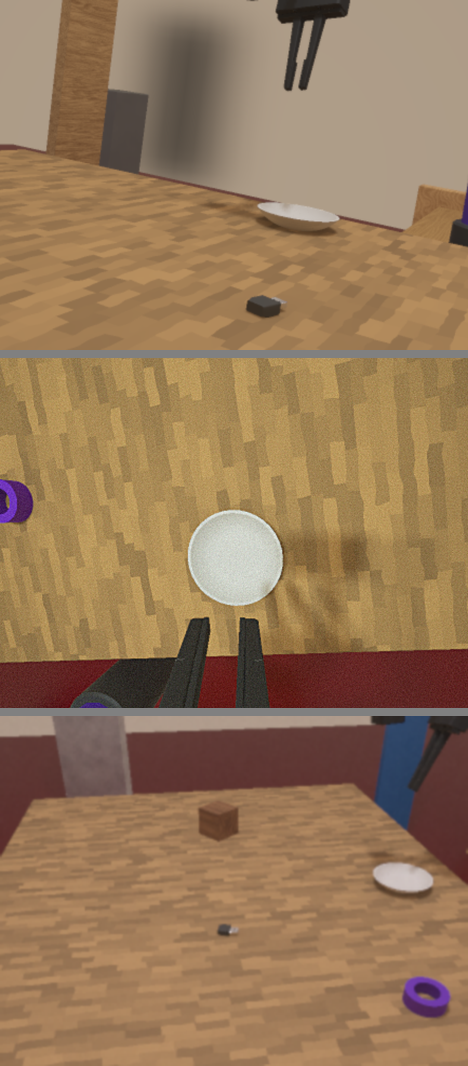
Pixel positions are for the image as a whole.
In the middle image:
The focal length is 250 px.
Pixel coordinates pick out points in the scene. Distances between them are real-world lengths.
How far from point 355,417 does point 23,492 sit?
1.286ft

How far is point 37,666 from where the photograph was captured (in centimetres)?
128.9

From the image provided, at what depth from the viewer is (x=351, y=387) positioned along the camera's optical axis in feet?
0.760

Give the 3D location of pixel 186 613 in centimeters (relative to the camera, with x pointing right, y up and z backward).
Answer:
(-5.6, -9.6, -29.4)

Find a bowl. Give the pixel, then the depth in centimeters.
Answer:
(235, 557), 27.0 centimeters

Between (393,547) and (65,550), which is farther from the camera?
(65,550)

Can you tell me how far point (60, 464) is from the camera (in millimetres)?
311

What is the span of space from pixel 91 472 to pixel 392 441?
0.331 meters

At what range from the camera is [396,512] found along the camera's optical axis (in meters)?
0.233

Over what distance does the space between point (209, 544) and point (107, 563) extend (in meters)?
0.137

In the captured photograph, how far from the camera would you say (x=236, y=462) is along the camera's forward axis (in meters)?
0.263

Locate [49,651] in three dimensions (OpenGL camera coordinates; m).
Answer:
(-0.251, -0.162, -0.346)

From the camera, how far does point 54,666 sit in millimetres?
1265

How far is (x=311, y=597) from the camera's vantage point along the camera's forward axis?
0.260 meters

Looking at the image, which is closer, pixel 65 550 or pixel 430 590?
pixel 430 590

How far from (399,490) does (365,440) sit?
5.9cm

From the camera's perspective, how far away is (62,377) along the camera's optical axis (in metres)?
0.299

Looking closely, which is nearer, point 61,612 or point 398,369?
point 398,369
